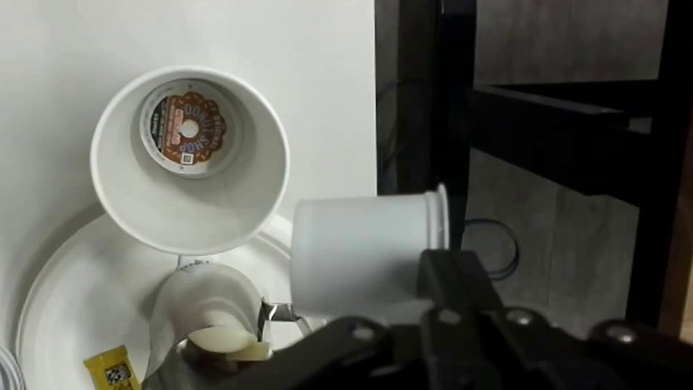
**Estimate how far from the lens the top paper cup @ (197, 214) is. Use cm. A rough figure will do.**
about 32 cm

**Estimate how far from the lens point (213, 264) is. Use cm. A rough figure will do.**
about 43 cm

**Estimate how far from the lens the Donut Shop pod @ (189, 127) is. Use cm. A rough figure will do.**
about 33 cm

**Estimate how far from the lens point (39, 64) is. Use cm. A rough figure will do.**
about 38 cm

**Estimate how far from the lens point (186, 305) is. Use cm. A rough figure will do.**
about 38 cm

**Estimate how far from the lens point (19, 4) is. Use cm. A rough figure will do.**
about 37 cm

